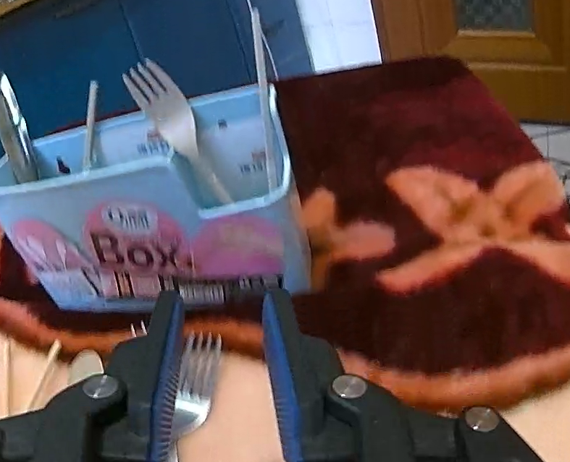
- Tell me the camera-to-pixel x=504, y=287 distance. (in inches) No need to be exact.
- 9 inches.
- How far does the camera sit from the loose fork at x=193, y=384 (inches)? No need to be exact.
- 9 inches.
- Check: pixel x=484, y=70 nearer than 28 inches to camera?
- No.
